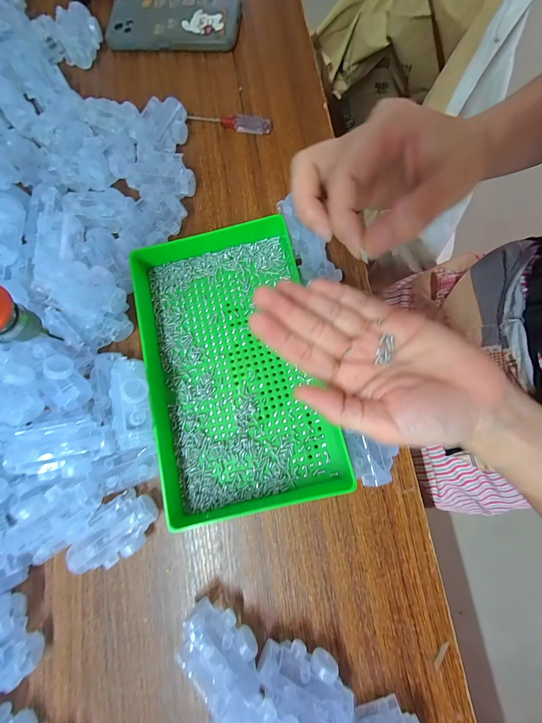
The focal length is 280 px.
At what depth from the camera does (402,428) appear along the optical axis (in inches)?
6.26

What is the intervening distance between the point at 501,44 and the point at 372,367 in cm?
45.2

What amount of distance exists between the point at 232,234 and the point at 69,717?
442 mm

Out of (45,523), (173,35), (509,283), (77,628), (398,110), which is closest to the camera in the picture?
(398,110)

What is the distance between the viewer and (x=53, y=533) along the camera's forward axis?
0.705 ft

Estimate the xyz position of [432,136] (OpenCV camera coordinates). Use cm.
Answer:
(8.8, -12.3, 15.1)

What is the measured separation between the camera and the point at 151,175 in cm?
28.8

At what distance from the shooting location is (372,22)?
45.8cm

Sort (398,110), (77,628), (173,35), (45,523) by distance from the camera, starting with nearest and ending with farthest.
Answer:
1. (398,110)
2. (45,523)
3. (77,628)
4. (173,35)

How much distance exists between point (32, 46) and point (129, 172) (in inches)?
8.55

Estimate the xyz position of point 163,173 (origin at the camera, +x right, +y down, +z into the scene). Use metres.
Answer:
(-0.111, -0.193, 0.286)

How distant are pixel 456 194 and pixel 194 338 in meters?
0.22

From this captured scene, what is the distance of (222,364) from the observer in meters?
0.26

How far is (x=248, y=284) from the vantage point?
0.27 metres

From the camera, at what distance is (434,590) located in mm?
228

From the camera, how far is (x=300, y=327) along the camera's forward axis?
0.576 ft

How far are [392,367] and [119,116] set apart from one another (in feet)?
1.26

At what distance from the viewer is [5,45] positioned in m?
0.33

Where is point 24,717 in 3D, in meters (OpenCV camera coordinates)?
(-0.201, 0.290, 0.226)

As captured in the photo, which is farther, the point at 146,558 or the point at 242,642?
the point at 146,558

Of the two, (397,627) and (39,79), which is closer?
(397,627)

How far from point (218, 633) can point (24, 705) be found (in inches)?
7.25
